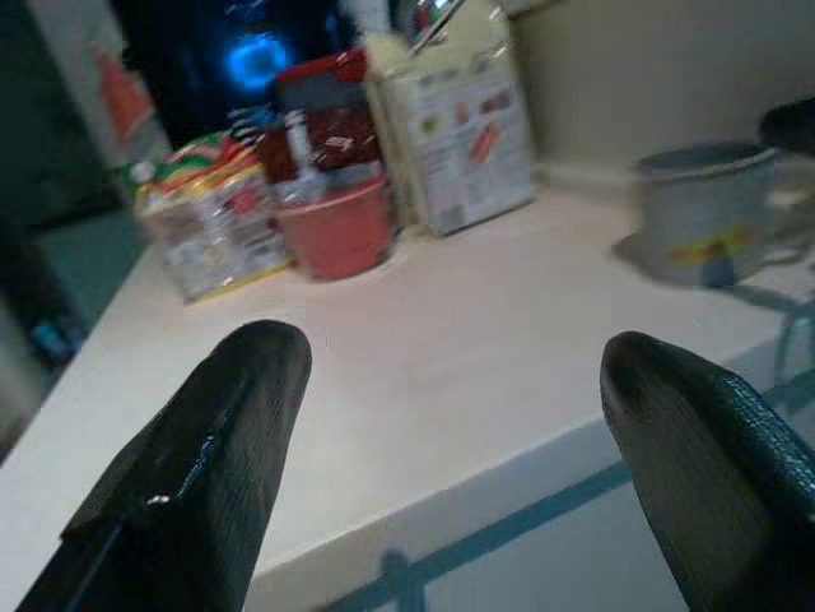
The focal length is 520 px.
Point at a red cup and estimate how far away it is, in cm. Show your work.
Position in the image: (338, 236)
Edge pixels: (289, 249), (386, 219)
Size in the image = sqrt((386 - 289)**2 + (249 - 219)**2) = 102 px
Real size ~ 10.4 cm
Depth = focal length * real size / size in the image = 520 * 10.4 / 102 = 53.0 cm
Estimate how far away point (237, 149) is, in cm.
58.5
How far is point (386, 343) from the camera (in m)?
0.377
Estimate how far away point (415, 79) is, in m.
0.502
